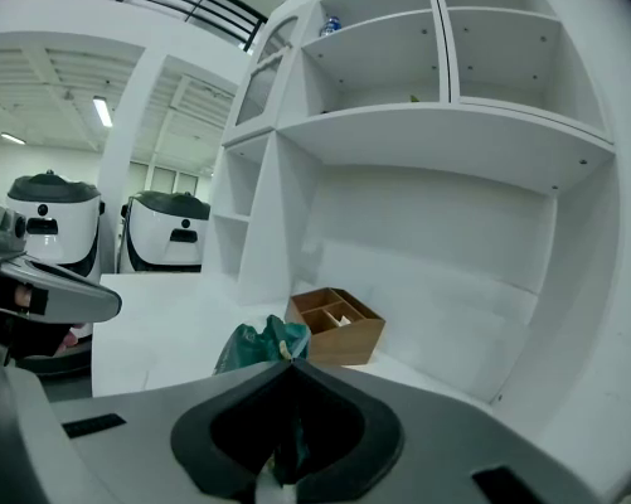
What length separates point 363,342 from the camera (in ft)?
1.213

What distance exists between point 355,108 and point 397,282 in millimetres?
436

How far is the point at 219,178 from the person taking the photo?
62.9 centimetres

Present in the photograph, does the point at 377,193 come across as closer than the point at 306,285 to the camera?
Yes

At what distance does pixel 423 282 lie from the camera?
1.564ft

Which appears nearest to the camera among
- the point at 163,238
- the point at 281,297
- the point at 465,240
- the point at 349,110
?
the point at 349,110

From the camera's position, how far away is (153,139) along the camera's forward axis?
2.874m

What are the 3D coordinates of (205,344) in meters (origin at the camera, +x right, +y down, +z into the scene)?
(-0.206, 0.175, 0.301)

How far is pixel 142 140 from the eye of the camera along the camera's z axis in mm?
2883

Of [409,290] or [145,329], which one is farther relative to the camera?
[409,290]

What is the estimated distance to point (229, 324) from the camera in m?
0.399

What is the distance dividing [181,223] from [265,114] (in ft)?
2.613

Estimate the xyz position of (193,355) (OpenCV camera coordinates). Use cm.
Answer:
(-20.8, 17.8, 26.0)

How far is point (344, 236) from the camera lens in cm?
64.0

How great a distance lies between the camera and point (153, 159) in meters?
3.314

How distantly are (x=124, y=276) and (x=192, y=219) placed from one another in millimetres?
623

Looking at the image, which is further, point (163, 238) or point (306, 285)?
point (163, 238)

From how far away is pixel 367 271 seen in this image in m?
0.580

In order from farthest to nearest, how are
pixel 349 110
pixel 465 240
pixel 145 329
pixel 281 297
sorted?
pixel 281 297 > pixel 465 240 > pixel 349 110 > pixel 145 329

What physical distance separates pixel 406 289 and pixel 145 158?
18.306 ft

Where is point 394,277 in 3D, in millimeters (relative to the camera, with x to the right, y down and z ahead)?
(226, 71, 526)

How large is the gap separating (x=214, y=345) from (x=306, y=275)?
449mm

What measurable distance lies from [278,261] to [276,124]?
15.65 inches
